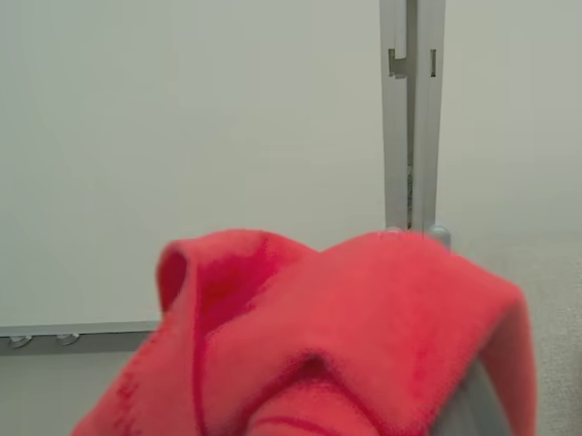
the surface at (307, 429) to the surface at (30, 120) dist (centimetres): 79.3
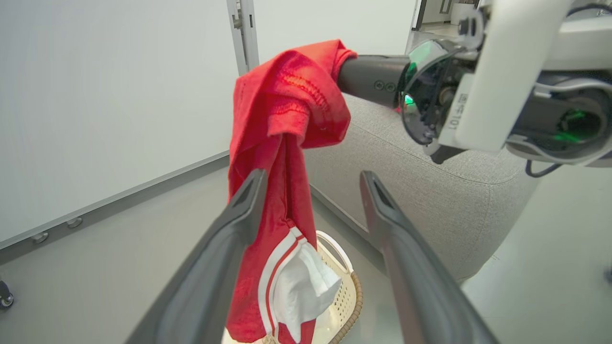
the surface at (499, 279) to the surface at (92, 252) dist (centimetres): 106.2
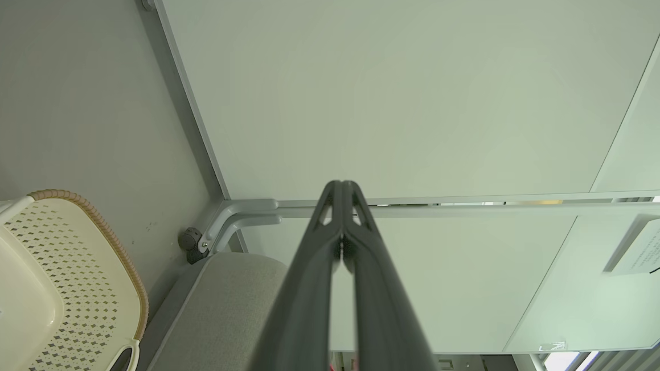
the surface at (539, 239) to the surface at (628, 329) dist (centimetres): 89.2
